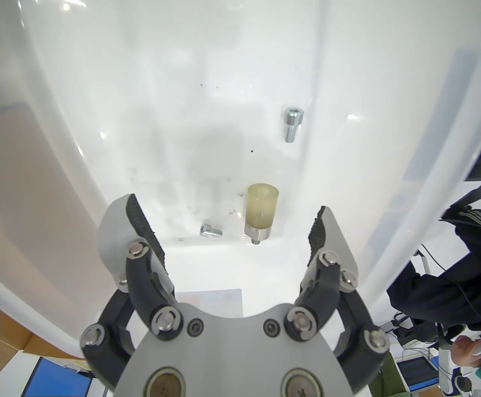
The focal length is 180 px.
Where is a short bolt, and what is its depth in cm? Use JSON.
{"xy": [209, 231], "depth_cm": 18.2}
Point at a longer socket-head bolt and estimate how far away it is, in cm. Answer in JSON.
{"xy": [292, 122], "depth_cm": 12.6}
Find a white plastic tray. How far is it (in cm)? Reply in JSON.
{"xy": [52, 113], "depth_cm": 11.9}
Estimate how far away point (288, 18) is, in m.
0.094
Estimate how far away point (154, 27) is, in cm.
9.6
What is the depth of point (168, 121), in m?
0.125
